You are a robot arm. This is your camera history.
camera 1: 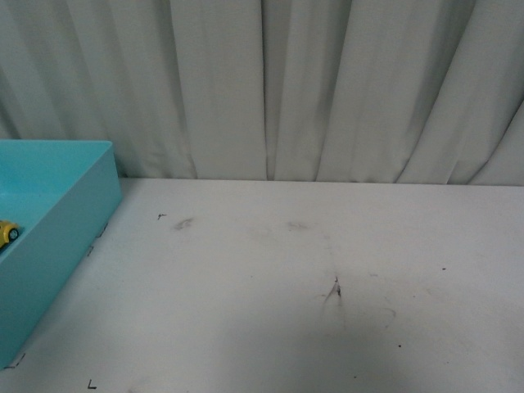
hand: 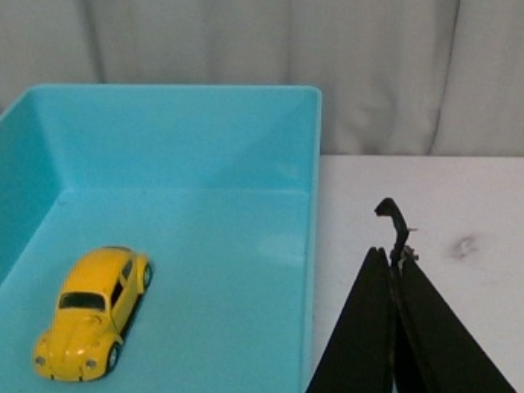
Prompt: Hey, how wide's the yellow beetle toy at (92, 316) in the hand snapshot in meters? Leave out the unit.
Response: 0.046

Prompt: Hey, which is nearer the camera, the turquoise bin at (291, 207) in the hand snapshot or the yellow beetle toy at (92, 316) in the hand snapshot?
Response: yellow beetle toy

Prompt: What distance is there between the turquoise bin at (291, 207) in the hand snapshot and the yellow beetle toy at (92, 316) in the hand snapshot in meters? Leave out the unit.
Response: 0.195

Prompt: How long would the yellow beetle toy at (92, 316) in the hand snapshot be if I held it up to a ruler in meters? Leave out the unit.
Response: 0.088

